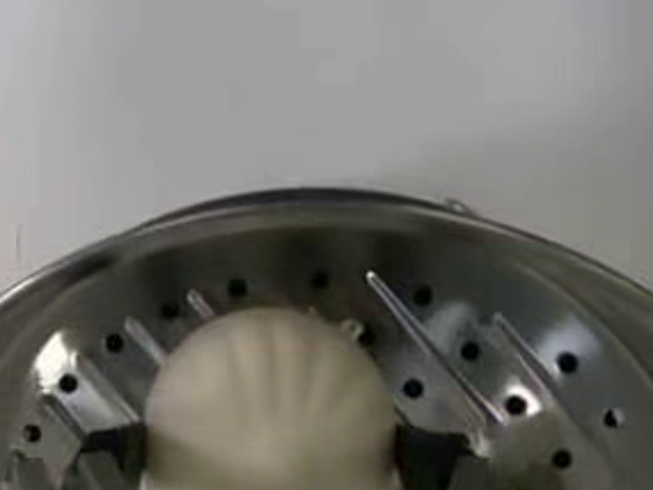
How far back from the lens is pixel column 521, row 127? ~40.5 centimeters
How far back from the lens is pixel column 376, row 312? ~26.2 centimeters
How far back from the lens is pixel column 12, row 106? ~38.9 centimeters
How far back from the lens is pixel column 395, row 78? ~39.9 centimeters
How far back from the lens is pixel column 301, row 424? ~22.2 centimeters
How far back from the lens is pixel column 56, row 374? ~25.6 centimeters
